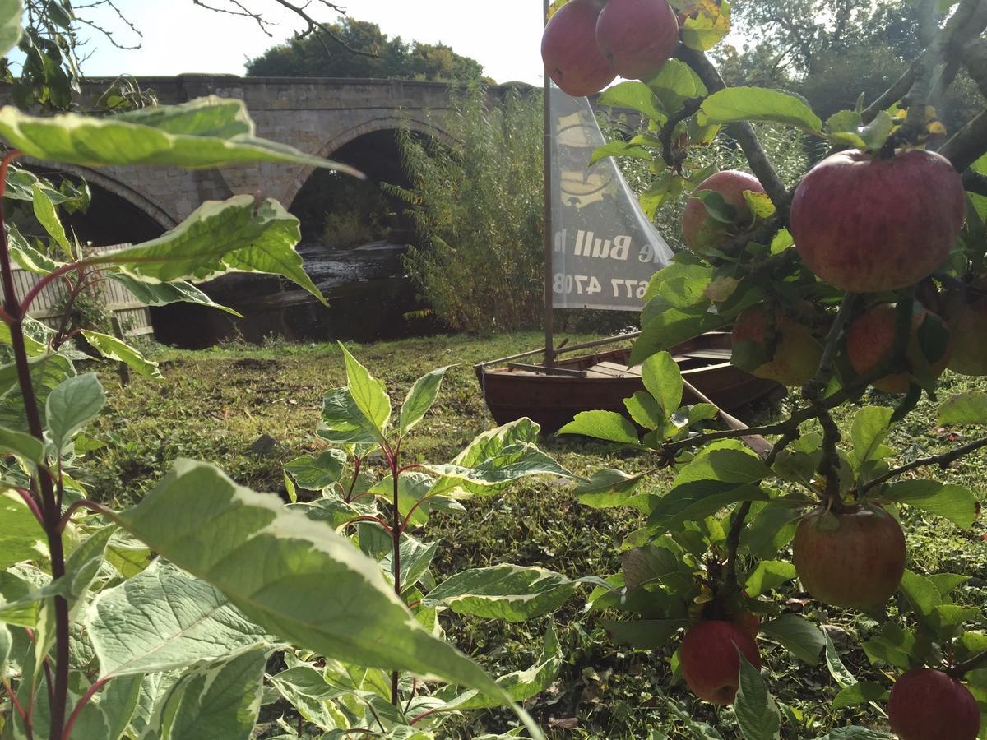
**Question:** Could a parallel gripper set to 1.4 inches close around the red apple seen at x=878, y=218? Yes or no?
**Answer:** no

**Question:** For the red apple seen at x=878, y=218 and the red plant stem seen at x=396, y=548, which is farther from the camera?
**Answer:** the red plant stem

